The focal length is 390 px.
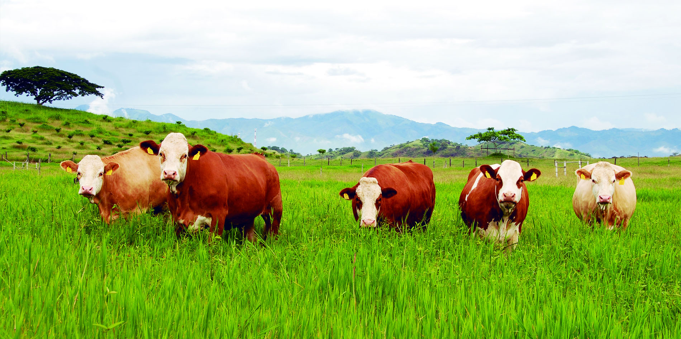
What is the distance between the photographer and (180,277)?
3.66m

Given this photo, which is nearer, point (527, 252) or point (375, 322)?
point (375, 322)

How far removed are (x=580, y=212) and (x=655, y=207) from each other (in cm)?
413

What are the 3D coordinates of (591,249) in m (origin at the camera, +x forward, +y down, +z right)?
(5.30, 1.10, 3.44)

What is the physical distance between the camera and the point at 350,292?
3.70 meters

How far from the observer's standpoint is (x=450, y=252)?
5.32 m

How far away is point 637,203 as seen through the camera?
11.5 m

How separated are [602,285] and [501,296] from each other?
154 centimetres

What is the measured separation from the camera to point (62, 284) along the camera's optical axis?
10.9 feet

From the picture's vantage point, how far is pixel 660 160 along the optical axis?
164 feet

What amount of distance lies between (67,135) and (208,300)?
153 ft

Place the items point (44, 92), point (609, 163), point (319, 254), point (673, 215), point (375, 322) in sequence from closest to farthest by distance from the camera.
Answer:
1. point (375, 322)
2. point (319, 254)
3. point (609, 163)
4. point (673, 215)
5. point (44, 92)

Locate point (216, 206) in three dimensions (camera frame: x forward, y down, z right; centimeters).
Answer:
(529, 50, -170)

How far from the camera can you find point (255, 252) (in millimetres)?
5180

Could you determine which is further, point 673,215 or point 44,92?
point 44,92

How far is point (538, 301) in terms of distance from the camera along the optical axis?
139 inches

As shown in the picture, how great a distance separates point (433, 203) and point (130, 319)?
21.2ft

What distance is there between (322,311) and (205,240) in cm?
260

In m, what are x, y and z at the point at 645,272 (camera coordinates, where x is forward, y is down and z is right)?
(4.83, 1.28, 3.81)

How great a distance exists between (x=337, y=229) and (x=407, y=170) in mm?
2053

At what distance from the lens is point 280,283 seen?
3691 millimetres

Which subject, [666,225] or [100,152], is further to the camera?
[100,152]

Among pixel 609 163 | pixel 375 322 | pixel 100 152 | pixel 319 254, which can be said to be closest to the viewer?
pixel 375 322
